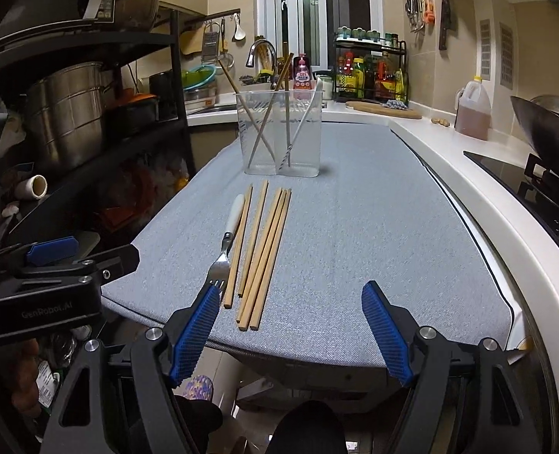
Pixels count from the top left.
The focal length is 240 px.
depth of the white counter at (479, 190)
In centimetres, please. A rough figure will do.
The camera sees the white counter at (479, 190) at a depth of 25 centimetres.
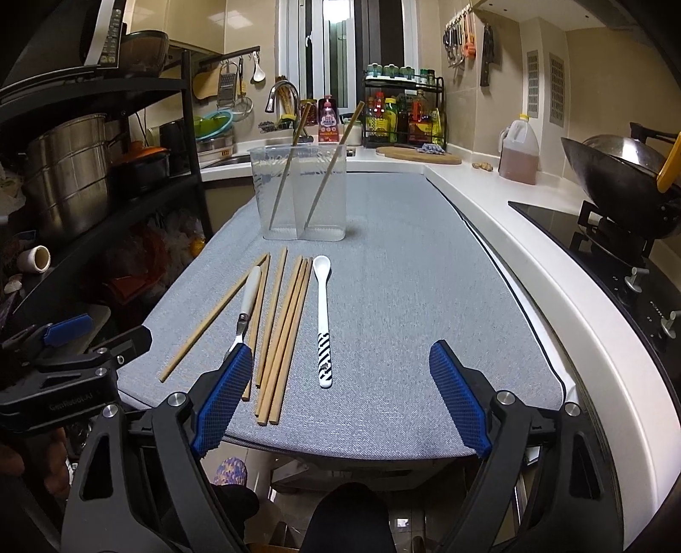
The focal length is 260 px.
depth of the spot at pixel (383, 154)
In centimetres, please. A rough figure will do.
The camera sees the spot at pixel (383, 154) at a depth of 91 centimetres.
